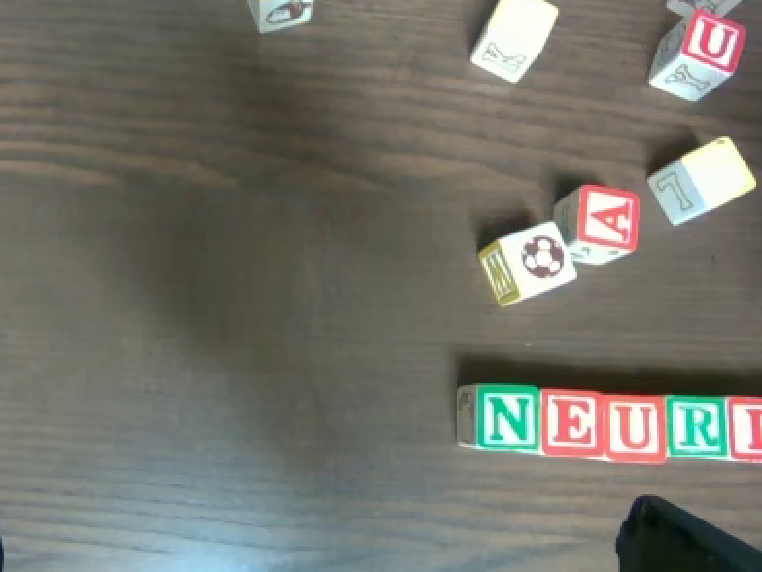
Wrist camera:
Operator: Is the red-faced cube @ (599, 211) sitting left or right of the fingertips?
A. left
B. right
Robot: B.
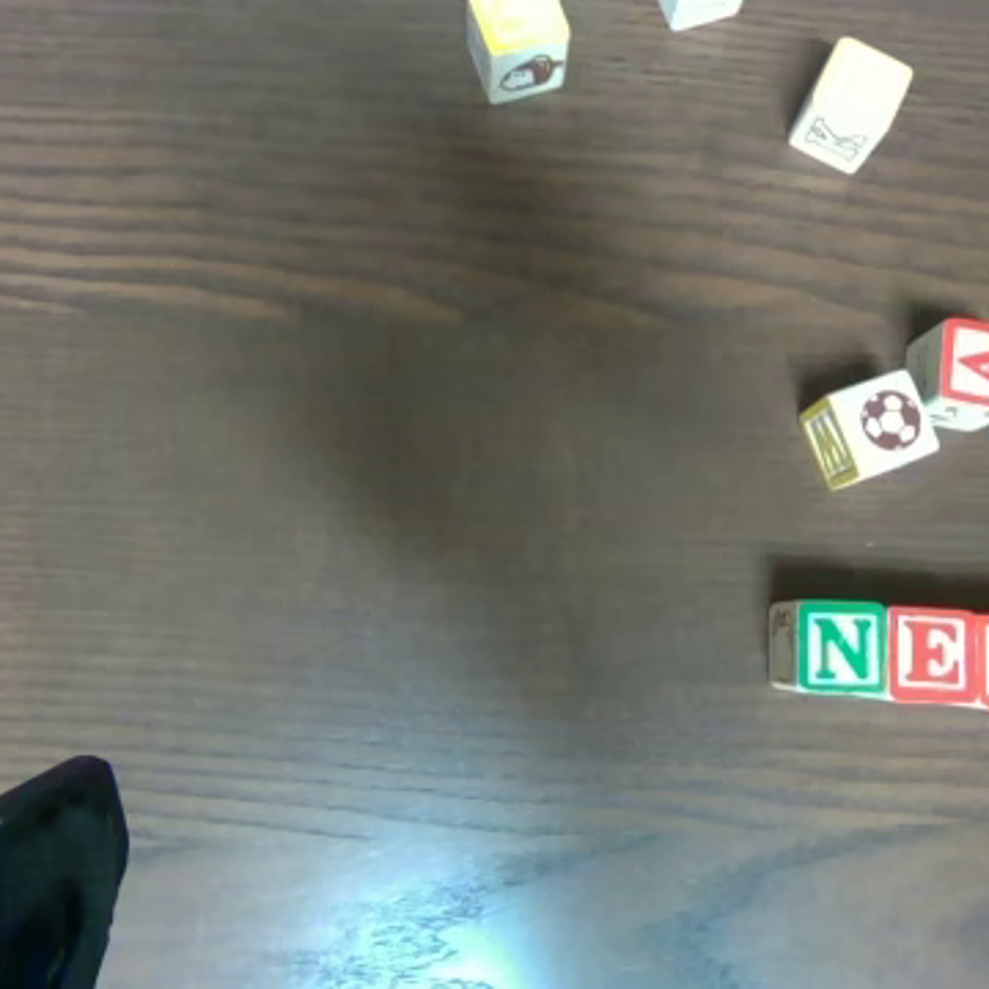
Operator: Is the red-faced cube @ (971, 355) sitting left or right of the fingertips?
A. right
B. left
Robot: A.
